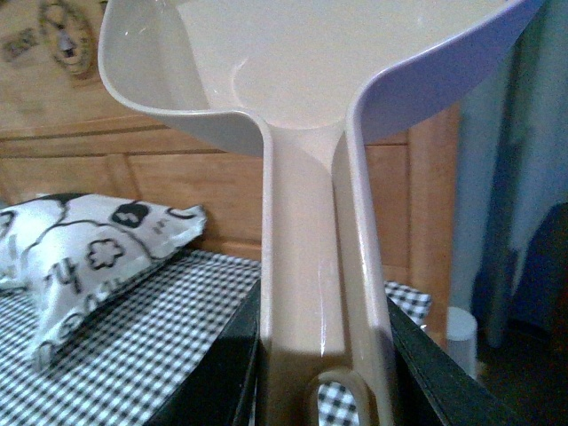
### By how much does the camera's distance to the spot at pixel [197, 77] exceed its distance to the spot at pixel [309, 82]?
A) 3 cm
B) 2 cm
A) 3 cm

### Please compute the straight-line distance between the beige dustpan @ [302, 80] and the spot at pixel [76, 253].
A) 55 cm
B) 84 cm
C) 129 cm
A) 55 cm

### What's the camera depth reading for the spot at pixel [76, 236]?
A) 62 cm
B) 88 cm
C) 44 cm
A) 62 cm

### I need the actual distance from the spot at pixel [309, 82] to the spot at pixel [382, 362], not the on-screen one.
A) 10 cm
B) 6 cm
C) 4 cm
D) 16 cm
D) 16 cm

### How far from the spot at pixel [76, 236] is the spot at pixel [185, 97]?
A) 51 cm
B) 110 cm
A) 51 cm

